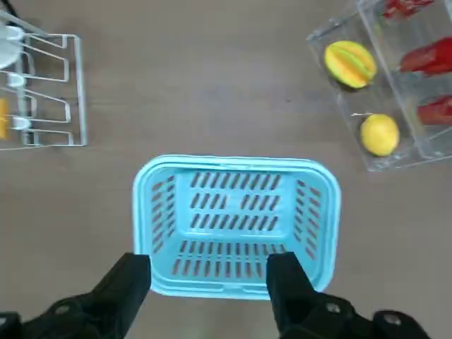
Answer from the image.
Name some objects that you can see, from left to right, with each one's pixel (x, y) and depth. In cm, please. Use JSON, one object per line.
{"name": "orange plastic object", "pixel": [4, 122], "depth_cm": 51.3}
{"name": "white wire dish rack", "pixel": [42, 98], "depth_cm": 58.5}
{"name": "blue plastic basket", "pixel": [209, 227], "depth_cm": 61.9}
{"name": "yellow lemon", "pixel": [380, 133], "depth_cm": 52.5}
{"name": "clear plastic tray", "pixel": [393, 92], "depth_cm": 56.6}
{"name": "red pepper", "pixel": [435, 58], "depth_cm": 39.6}

